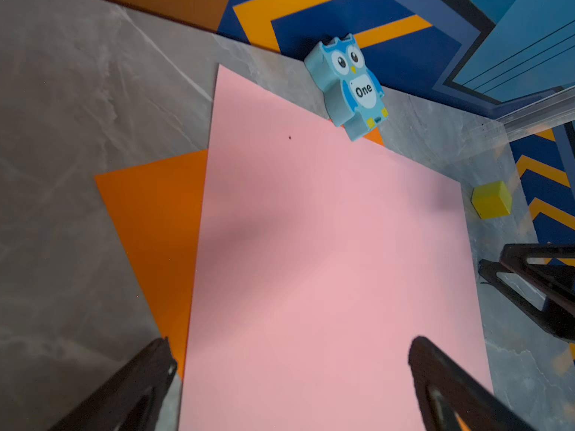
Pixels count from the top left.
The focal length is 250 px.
Q: How far away from the viewer does the surface at 105,80 sit in inches? Number only.
A: 4.5
Q: How far into the scene is the surface at 405,299, counting from the camera in inches? Number only.
A: 7.9
Q: If you measured straight from the surface at 88,215 to the surface at 105,80 with a ruler, what would you get in inches? Number only.
A: 2.3
Q: Estimate, in the real 3D scene, the distance from the surface at 417,321 to the surface at 447,69. Give it in inches. Number only.
A: 10.3
Q: distance from camera to the surface at 417,321 in inches? Number only.
A: 8.0
Q: How far does the surface at 143,247 lie from the point of view of this shot in inches? Number only.
A: 4.3
Q: What's the depth to the surface at 88,215 in inches? Number only.
A: 4.0
